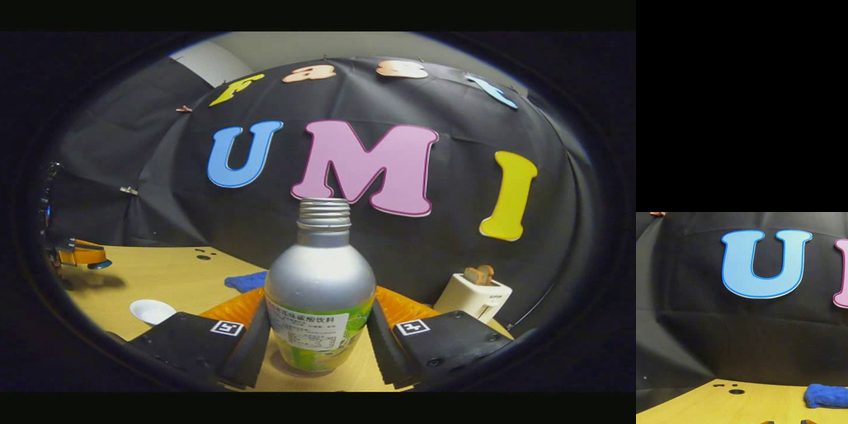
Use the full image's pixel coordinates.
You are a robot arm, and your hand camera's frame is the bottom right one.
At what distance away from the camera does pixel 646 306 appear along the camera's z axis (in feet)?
2.150

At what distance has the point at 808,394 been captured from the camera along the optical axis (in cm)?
43.4

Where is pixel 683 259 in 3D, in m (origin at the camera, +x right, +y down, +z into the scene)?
(-0.259, -0.283, 0.654)

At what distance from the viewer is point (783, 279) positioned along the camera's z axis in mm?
557

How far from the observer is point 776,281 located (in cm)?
56.2

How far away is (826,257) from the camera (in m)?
0.528

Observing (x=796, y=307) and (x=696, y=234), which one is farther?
(x=696, y=234)

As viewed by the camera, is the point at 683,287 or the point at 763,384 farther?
the point at 683,287

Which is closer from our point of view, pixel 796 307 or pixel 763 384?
pixel 796 307

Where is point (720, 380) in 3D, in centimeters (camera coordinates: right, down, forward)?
(-10.2, 28.6, 65.8)

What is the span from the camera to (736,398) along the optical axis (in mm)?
449

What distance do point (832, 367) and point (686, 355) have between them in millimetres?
585

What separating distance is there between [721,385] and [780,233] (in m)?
0.690

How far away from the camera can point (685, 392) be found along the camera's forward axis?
61.8 centimetres

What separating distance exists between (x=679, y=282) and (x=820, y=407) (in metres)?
0.717

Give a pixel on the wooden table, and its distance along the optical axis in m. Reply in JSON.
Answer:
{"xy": [688, 421], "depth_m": 0.280}

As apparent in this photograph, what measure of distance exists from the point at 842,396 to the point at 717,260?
26.74 inches

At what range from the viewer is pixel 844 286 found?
0.505 m
